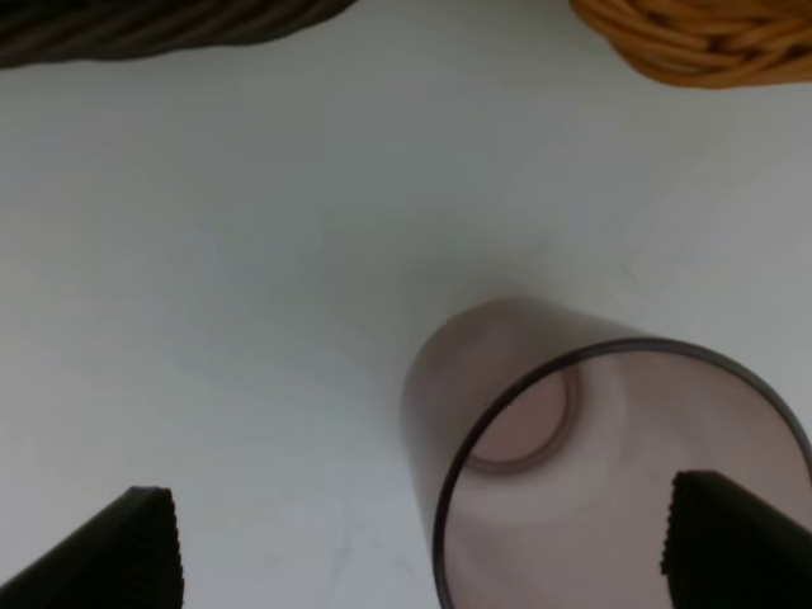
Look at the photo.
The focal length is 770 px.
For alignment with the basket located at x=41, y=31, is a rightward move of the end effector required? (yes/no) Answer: No
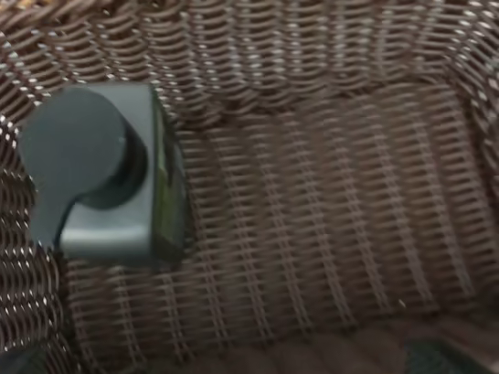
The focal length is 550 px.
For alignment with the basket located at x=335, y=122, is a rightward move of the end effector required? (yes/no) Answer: Yes
